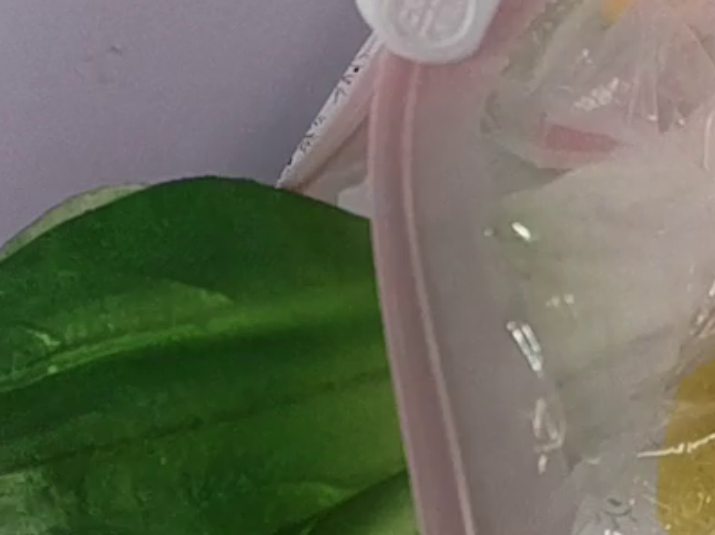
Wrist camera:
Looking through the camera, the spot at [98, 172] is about 56.0 cm away.
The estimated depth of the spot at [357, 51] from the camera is 69.5 cm.
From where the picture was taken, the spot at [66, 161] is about 53.9 cm away.
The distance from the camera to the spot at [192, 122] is 60.3 cm.
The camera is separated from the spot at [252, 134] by 64.6 cm.
